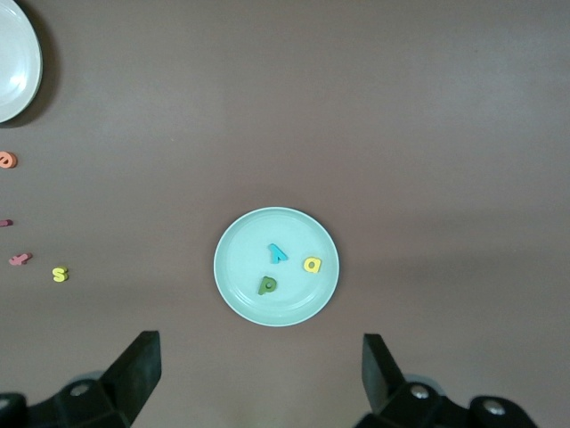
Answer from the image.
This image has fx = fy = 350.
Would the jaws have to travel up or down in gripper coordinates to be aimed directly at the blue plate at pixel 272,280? Down.
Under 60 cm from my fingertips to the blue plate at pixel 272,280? Yes.
